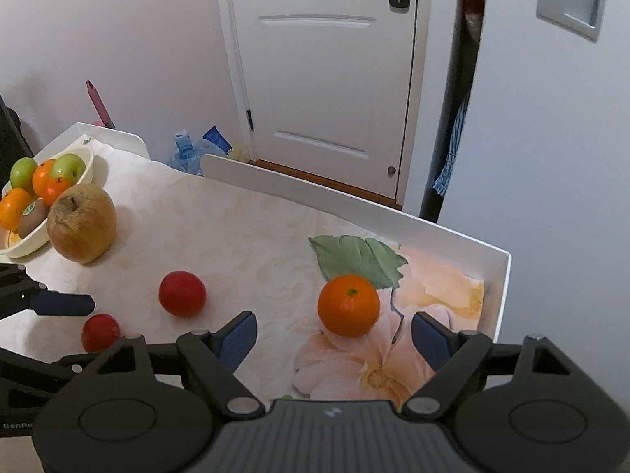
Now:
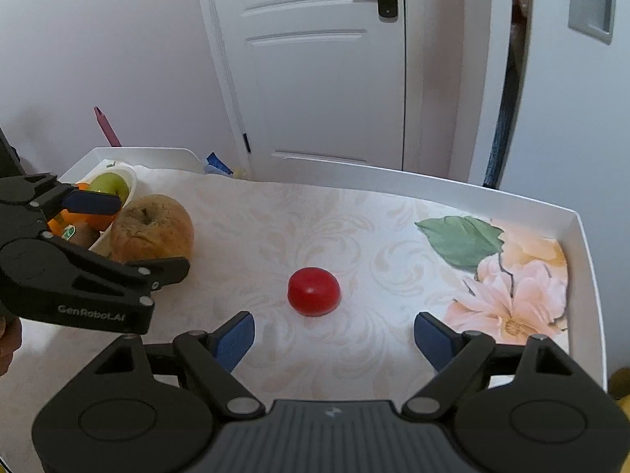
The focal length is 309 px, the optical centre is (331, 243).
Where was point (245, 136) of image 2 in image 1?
[249, 113]
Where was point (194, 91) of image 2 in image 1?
[200, 64]
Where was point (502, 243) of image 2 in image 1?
[400, 277]
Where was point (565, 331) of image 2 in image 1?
hidden
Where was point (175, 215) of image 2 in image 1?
[96, 205]
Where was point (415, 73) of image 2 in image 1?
[422, 68]
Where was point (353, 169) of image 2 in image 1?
[260, 172]
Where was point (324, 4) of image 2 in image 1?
out of view
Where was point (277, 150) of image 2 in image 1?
[279, 130]
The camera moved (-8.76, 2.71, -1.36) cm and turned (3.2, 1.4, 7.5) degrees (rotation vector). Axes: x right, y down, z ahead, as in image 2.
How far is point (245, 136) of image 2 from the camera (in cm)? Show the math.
Same point in image 1: (249, 113)
Lens distortion: too large to triangulate
Depth by eye: about 139.8 cm
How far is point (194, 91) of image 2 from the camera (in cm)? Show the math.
Same point in image 1: (200, 64)
Lens distortion: too large to triangulate
Depth by eye: about 107.9 cm
